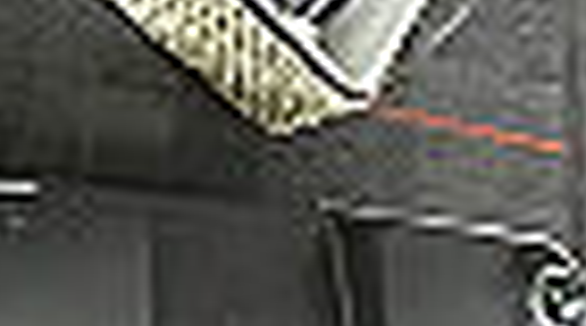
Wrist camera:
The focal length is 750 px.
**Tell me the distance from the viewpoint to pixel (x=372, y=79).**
0.746 m

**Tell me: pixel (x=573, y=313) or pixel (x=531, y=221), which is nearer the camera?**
Pixel (x=573, y=313)

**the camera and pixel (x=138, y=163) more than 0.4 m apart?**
Yes

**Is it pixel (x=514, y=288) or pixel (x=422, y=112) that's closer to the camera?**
Pixel (x=514, y=288)

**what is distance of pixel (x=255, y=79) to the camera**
0.781 m

